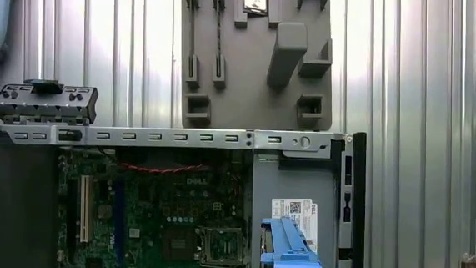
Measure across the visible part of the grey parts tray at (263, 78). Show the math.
Physical span ≈ 19.7 cm
Opposite edges: (182, 54), (331, 54)
Span in pixels = 331 - 182 = 149 px
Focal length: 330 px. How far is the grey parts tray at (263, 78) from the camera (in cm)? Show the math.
Distance from the camera = focal length * physical span / span in pixels = 330 * 19.7 / 149 = 43.6 cm
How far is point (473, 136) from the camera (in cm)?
48.1
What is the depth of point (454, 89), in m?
0.479
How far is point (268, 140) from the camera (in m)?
0.289
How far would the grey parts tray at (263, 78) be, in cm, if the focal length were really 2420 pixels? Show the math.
Distance from the camera = focal length * physical span / span in pixels = 2420 * 19.7 / 149 = 320.0 cm
